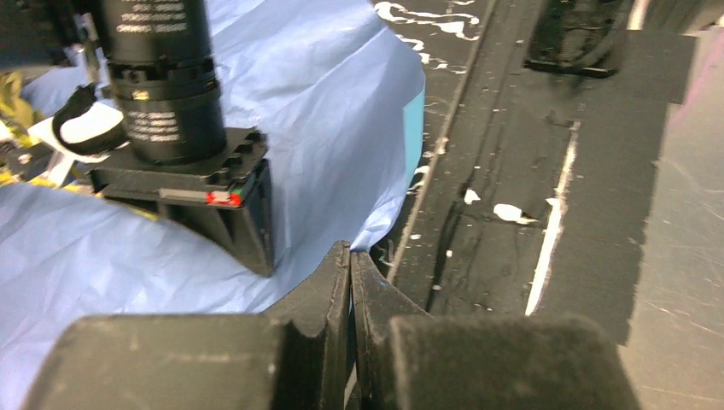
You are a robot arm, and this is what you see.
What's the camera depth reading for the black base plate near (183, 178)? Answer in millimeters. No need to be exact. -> The range from the camera to the black base plate near (183, 178) is 210 mm.
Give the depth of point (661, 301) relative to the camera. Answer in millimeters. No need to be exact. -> The distance from the camera to point (661, 301) is 220 mm.
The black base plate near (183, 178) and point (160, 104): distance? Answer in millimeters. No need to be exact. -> A string stretched from the black base plate near (183, 178) to point (160, 104) would measure 41 mm.
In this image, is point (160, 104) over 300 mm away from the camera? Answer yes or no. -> no
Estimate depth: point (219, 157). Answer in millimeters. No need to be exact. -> The estimated depth of point (219, 157) from the camera is 228 mm.
